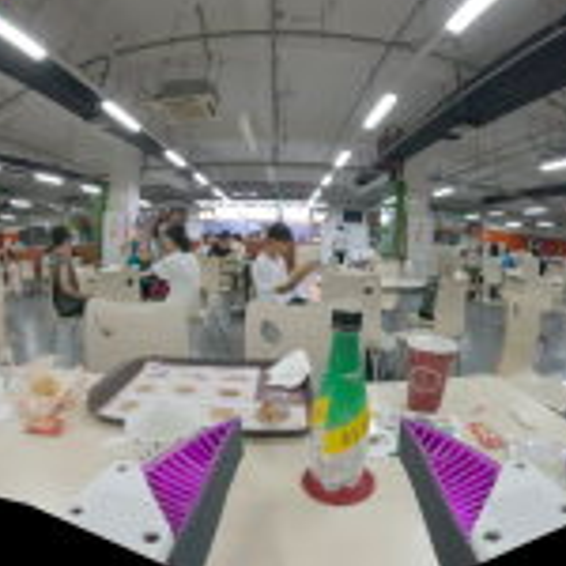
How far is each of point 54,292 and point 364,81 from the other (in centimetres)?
472.2

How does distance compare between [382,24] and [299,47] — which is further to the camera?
[299,47]

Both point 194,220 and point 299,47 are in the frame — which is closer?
point 299,47

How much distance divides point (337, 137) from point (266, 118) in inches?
64.42

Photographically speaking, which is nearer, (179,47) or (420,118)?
(179,47)

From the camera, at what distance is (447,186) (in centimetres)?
710.5

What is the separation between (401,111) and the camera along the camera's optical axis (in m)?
5.070

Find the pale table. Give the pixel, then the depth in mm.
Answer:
(277,530), 265 mm

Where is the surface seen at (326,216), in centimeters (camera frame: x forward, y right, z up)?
(804.8, 105.0, 165.2)

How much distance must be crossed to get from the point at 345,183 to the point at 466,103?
4774mm

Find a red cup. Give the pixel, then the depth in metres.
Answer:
[428, 371], 0.483 metres

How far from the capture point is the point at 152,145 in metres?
5.454

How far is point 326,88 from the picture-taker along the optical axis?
450.0 cm

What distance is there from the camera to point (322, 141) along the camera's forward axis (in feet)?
22.000

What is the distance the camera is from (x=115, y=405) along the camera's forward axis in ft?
1.647

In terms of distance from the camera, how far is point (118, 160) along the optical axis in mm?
6550

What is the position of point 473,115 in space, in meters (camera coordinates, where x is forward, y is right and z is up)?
(3.528, 2.517, 2.376)

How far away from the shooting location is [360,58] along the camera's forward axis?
11.545ft

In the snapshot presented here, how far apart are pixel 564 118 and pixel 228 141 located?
21.736 ft
